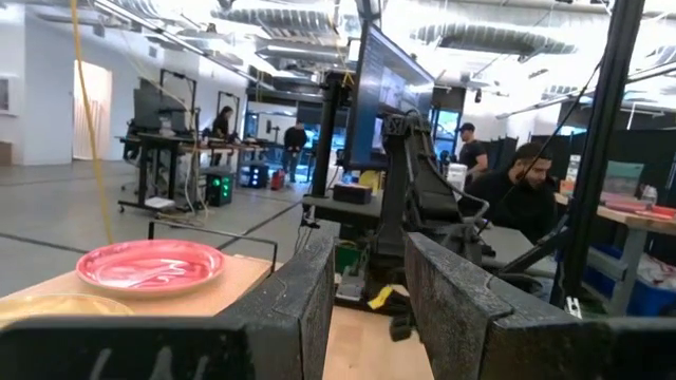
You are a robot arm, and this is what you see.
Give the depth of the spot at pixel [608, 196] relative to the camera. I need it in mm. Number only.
2382
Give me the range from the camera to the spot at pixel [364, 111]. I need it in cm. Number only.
101.2
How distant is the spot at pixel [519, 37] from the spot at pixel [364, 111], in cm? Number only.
381.3
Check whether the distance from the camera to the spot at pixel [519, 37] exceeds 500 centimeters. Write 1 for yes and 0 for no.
0
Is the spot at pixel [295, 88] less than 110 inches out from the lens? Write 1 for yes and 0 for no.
0
